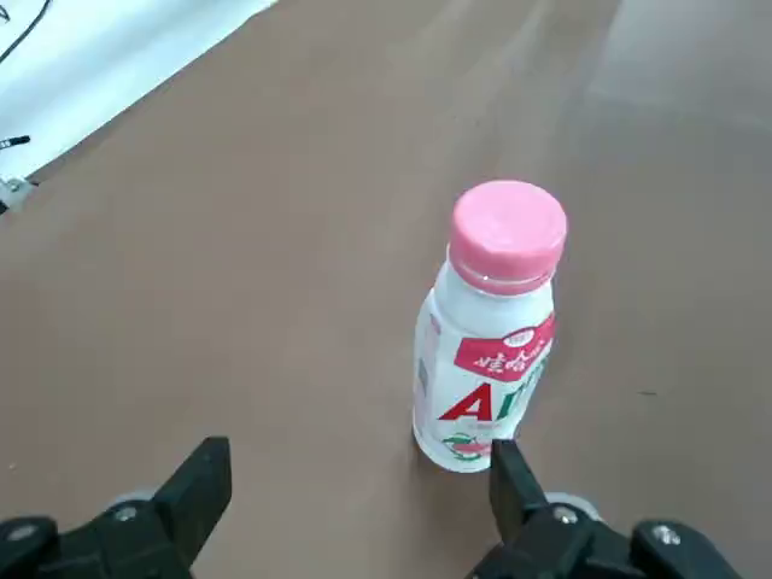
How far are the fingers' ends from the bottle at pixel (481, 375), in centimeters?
6.9 centimeters.
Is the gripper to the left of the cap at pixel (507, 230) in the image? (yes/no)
yes
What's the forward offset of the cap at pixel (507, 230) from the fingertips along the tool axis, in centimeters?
Around 1.3 centimeters forward.
